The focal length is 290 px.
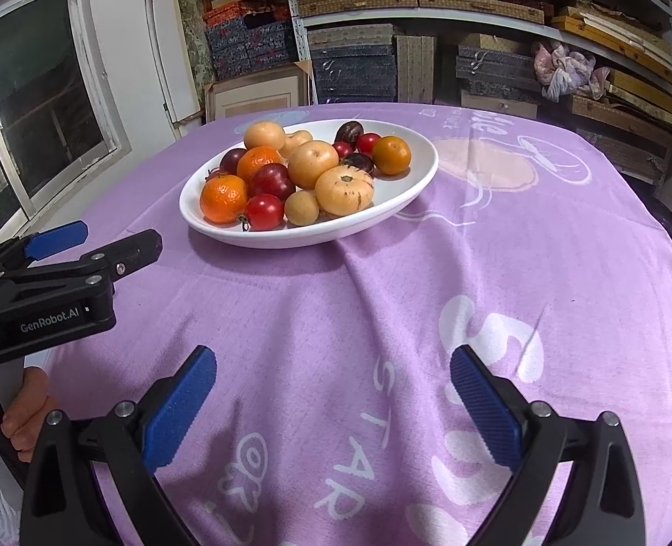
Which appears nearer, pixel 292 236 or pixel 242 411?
pixel 242 411

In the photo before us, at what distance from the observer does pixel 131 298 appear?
0.695 feet

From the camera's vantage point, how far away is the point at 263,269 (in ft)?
0.703

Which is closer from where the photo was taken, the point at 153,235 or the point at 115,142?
the point at 153,235

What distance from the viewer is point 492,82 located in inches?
34.41

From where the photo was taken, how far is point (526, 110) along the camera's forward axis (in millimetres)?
881

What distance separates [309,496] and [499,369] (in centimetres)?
11.7

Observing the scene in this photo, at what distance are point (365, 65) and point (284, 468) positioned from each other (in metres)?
1.401

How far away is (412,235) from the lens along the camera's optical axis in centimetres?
22.1

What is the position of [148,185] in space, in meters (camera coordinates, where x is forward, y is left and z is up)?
(0.410, 0.327, 0.152)

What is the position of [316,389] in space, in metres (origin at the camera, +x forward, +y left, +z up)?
(0.143, 0.010, -0.061)

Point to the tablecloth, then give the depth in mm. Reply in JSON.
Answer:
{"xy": [523, 288], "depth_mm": 170}

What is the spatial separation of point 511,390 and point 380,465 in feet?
0.241

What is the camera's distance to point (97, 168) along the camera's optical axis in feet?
3.083

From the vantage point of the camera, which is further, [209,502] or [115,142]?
[115,142]

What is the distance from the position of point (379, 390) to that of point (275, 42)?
5.249ft

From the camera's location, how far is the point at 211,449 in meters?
0.122

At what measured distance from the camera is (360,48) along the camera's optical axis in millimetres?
997
